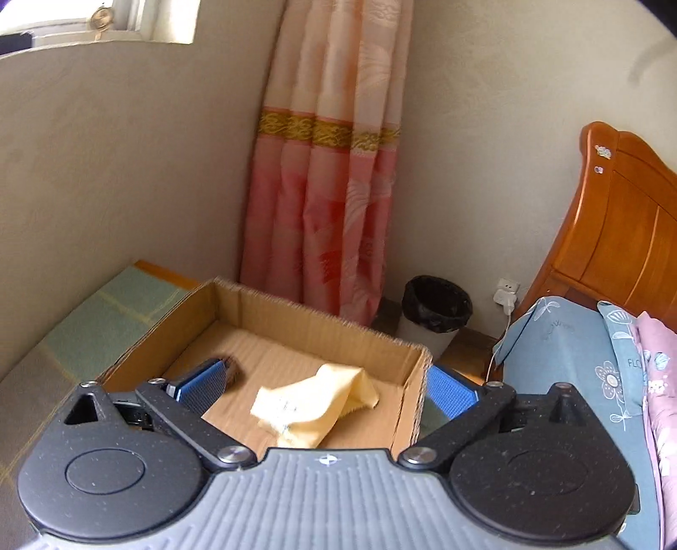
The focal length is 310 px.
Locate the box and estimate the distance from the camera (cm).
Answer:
[322,334], 33.5 cm

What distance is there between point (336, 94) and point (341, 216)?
0.979ft

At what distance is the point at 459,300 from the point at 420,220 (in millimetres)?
329

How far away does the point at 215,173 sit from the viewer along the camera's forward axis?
0.613 meters

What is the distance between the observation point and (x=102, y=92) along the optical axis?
0.889ft

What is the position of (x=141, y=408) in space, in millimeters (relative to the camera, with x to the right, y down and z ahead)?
(-58, 37, 81)

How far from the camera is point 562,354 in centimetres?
63.3

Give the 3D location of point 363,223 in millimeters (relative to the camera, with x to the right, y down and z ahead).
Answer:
(90, -175, 807)

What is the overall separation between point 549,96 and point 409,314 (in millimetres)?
917

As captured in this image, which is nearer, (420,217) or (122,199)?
(122,199)

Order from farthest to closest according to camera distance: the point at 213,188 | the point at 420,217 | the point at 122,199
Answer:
the point at 420,217 → the point at 213,188 → the point at 122,199

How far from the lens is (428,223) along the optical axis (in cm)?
107.5

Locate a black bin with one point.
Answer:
(436, 311)

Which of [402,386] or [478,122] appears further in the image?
[478,122]

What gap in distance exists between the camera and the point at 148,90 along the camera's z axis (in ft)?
1.133

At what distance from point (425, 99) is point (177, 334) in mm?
988

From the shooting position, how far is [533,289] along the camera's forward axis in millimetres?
938

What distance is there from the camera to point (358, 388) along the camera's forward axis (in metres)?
0.297

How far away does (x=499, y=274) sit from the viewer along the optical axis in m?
1.085
